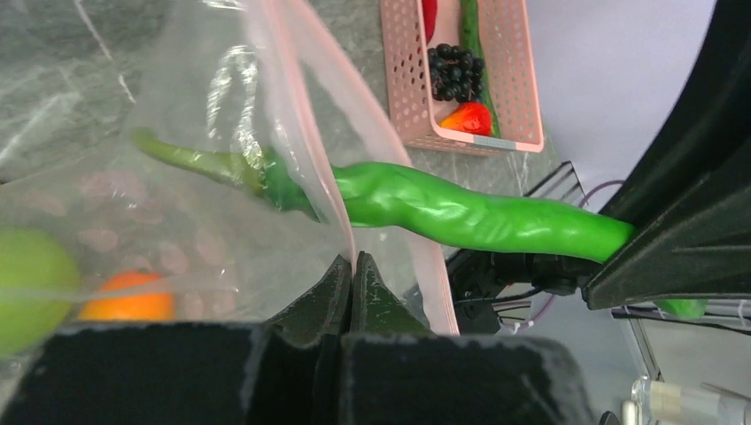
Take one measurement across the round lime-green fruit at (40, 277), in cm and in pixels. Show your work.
Real size ≈ 7.6 cm
Endpoints: (40, 231), (40, 339)
Size in pixels = 339 − 231 = 108 px
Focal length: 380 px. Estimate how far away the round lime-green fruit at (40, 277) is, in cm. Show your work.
Distance = focal length × real size / size in pixels = 380 × 7.6 / 108 = 26.7 cm
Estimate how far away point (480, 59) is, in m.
0.517
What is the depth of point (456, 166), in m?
0.540
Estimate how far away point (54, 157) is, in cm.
28.9
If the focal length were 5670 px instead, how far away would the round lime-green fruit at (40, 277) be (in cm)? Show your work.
Distance = focal length × real size / size in pixels = 5670 × 7.6 / 108 = 399.0 cm
